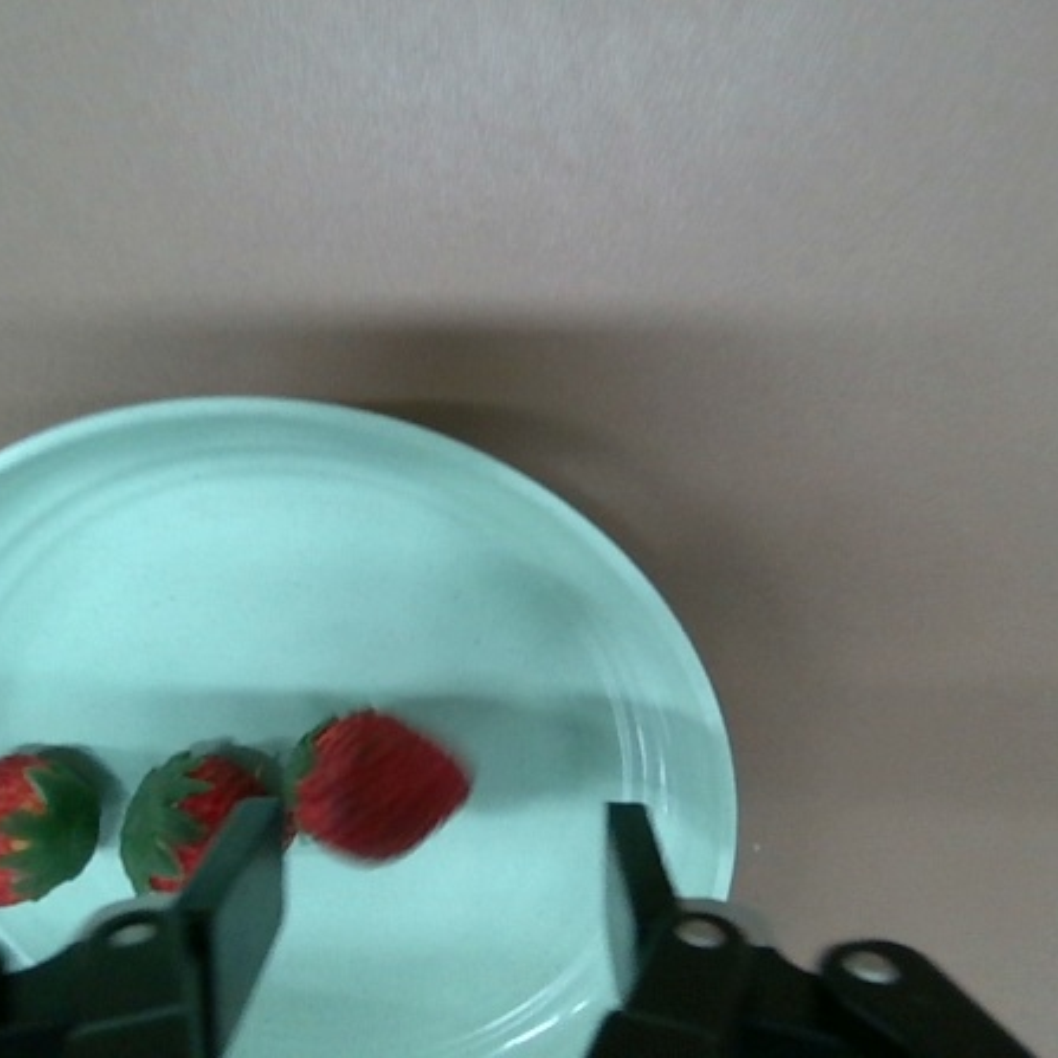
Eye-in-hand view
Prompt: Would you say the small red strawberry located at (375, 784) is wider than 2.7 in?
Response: No.

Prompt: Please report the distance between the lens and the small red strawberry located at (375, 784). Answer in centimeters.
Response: 18.2 cm.

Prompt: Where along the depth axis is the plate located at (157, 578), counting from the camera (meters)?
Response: 0.200 m.

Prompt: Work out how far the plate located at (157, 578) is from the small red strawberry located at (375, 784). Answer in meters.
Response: 0.066 m.

